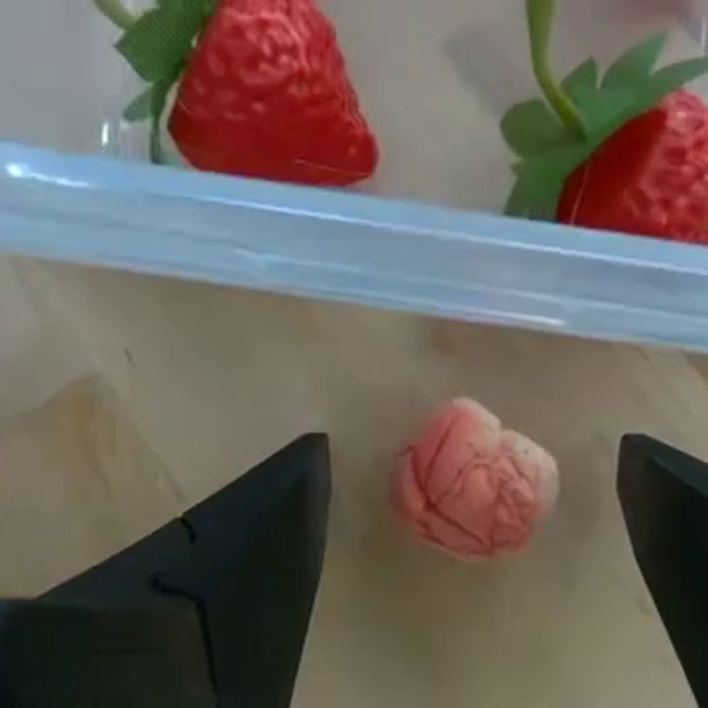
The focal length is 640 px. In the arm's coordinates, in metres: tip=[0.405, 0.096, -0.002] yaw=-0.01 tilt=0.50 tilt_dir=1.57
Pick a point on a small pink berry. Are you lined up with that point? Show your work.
Small pink berry: pixel (474, 500)
Where the gripper would land: (495, 463)
Error right in the image ≈ -0.004 m
Error up in the image ≈ -0.004 m
Image right, in the arm's axes = (cos(yaw), sin(yaw)) = (cos(-0.01), sin(-0.01)) = (1.000, -0.010)
Image up, in the arm's axes = (-sin(yaw), cos(yaw)) = (0.010, 1.000)
Move = error right × image right + error up × image up = -0.004 × (1.000, -0.010) + (-0.004) × (0.010, 1.000) = (-0.004, -0.004) m
New position = tip + move = (0.405, 0.096) + (-0.004, -0.004) = (0.401, 0.092) m
Distance to move = √((-0.004)² + (-0.004)²) = 0.006 m
Lined up (within 0.02 m)? 0.006 < 0.02, so yes
